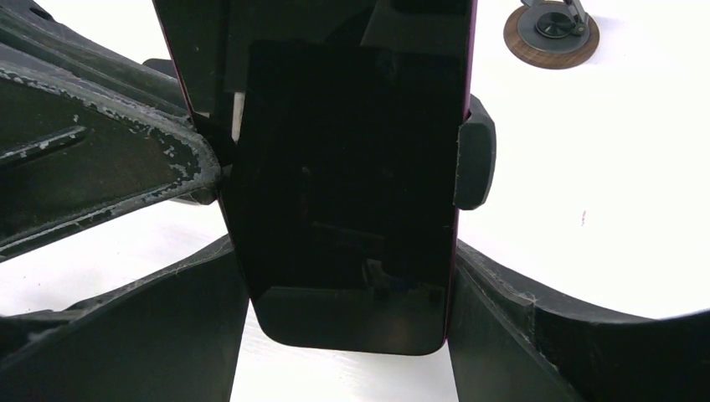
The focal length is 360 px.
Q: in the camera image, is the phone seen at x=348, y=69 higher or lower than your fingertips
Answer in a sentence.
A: The phone seen at x=348, y=69 is higher in the camera image.
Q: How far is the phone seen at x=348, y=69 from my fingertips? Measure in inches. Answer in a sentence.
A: It's 3.1 inches.
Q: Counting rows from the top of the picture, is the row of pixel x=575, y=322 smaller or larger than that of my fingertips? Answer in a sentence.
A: The row number is larger for pixel x=575, y=322.
